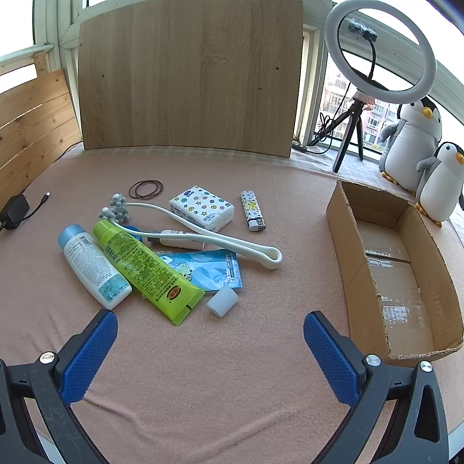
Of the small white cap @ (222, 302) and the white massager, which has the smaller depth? The small white cap
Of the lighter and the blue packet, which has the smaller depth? The blue packet
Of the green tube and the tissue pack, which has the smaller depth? The green tube
